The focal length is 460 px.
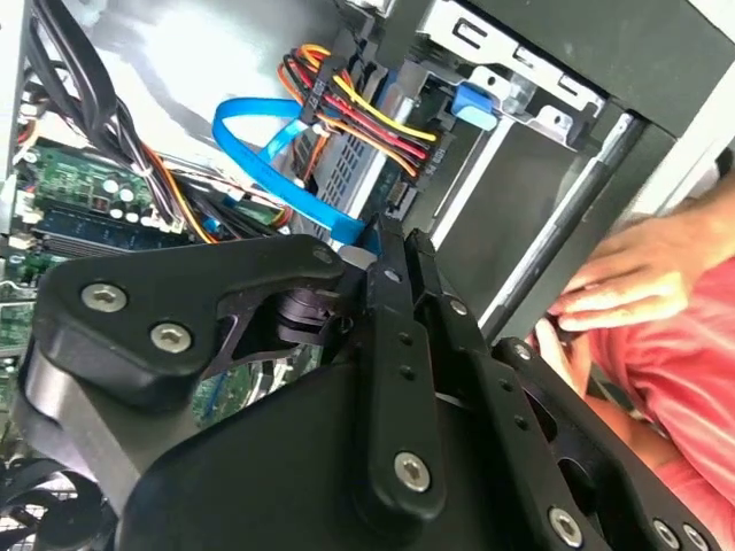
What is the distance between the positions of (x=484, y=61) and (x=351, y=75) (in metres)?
0.107

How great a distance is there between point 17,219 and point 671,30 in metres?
0.333

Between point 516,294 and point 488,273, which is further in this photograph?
point 488,273

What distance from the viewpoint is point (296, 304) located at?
0.355 feet

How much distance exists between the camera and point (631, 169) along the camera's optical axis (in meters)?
0.184

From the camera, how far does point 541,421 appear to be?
0.105m

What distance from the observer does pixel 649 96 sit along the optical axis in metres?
0.168

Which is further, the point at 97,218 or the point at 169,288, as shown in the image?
the point at 97,218

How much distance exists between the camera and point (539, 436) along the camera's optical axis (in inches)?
3.18

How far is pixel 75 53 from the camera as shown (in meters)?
0.152

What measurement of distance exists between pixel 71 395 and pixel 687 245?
19.58 inches

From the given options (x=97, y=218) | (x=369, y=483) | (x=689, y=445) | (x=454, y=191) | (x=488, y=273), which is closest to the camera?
(x=369, y=483)

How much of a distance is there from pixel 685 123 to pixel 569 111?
47 mm

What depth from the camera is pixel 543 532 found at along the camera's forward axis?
0.061 meters

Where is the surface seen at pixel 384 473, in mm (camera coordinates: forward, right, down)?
(60, 3, 27)

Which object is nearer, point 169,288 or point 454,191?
point 169,288

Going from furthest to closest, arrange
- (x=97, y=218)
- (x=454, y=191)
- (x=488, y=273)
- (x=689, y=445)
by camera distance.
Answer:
(x=689, y=445) → (x=97, y=218) → (x=488, y=273) → (x=454, y=191)

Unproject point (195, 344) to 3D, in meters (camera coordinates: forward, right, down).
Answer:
(0.070, -0.026, 0.011)

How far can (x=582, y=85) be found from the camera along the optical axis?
0.163 metres

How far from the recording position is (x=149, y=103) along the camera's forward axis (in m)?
0.280

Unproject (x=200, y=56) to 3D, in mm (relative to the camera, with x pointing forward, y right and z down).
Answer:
(273, -100, -131)

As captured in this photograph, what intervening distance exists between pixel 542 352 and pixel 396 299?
365 mm

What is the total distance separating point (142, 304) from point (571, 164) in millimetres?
185
